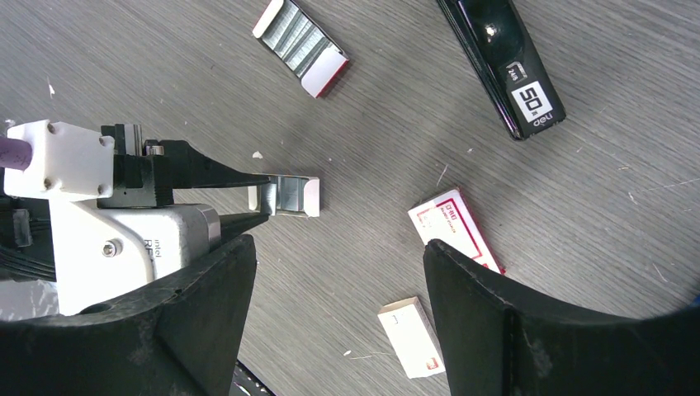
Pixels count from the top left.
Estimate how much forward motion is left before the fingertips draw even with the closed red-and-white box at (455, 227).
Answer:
5.5 centimeters.
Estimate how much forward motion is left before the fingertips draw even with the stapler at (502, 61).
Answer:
8.9 centimeters.
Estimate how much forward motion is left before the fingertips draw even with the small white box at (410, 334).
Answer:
1.0 centimeters.
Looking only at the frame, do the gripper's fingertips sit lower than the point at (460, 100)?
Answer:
Yes.
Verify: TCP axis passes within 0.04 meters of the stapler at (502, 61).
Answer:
No.
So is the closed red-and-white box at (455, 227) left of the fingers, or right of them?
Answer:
Right.
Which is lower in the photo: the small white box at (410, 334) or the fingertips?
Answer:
The small white box at (410, 334).
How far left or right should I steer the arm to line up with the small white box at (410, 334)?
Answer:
5.0 centimeters right.
